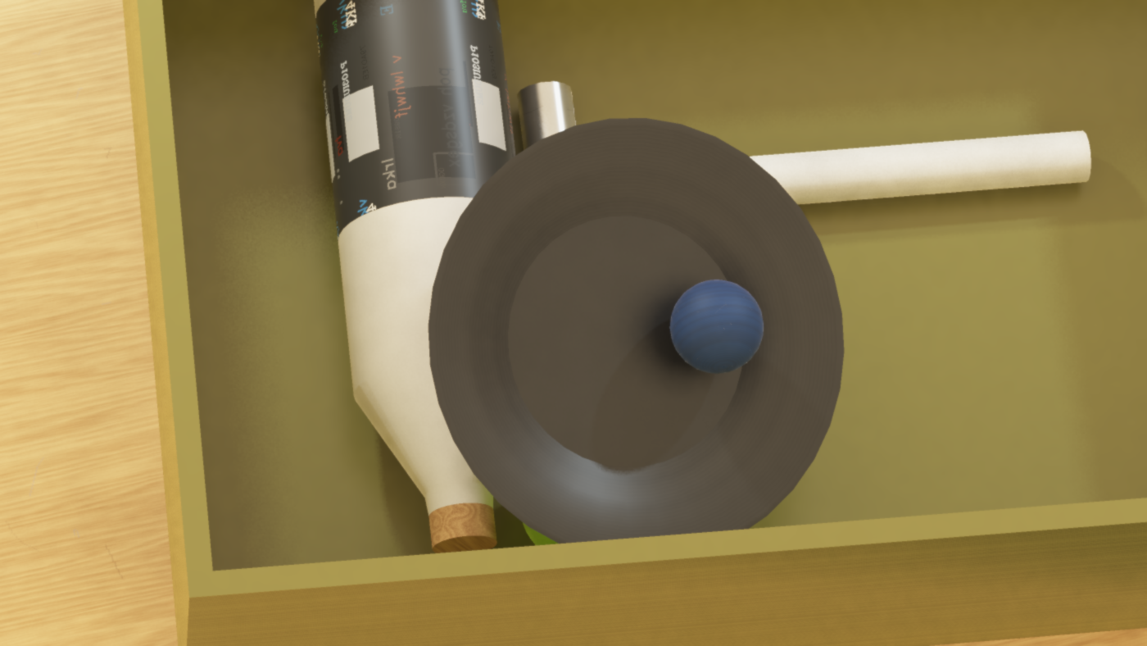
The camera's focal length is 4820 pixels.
The segment joining point (92, 475) and the ball @ (716, 326) has a length of 31 cm.
The z-distance from the camera to the plate @ (599, 350) is 221 cm.
The ball @ (716, 326) appears at a camera distance of 218 cm.
Along the camera's viewing axis, the bottle @ (404, 210) is 224 cm out.
Straight-line distance, the plate @ (599, 350) to the bottle @ (404, 210): 12 cm.
Point (438, 614) is at a depth of 214 cm.
Seen from the camera, point (509, 583) lies at a depth of 211 cm.
Measured from the camera, point (209, 18) is 236 cm away.
